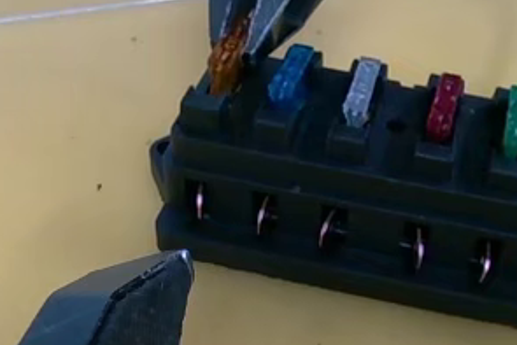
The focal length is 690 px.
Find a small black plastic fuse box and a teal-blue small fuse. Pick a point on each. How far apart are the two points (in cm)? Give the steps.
Small black plastic fuse box: at (377, 211), depth: about 14.7 cm
Teal-blue small fuse: at (288, 90), depth: about 15.1 cm
Offset in the image plane: about 3.3 cm
Depth offset = 15.1 - 14.7 = 0.4 cm
Distance = sqrt(offset in the image plane^2 + depth offset^2) = sqrt(3.3^2 + 0.4^2) = 3.3 cm
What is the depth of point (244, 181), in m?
0.147
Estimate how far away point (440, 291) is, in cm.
15.0
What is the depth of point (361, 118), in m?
0.150
